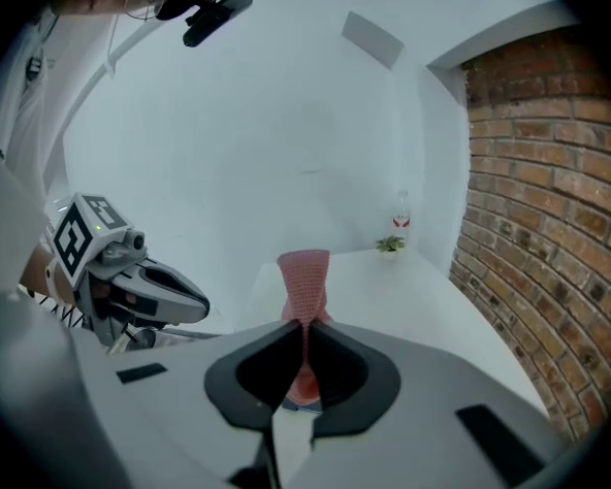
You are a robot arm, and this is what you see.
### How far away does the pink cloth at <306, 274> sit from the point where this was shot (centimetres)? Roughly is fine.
11

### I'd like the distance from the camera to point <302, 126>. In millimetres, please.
488

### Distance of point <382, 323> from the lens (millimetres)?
301

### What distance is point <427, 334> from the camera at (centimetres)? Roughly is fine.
25

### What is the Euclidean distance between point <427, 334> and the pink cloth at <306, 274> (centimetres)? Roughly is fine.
33

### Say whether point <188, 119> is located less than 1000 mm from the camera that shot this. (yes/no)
yes

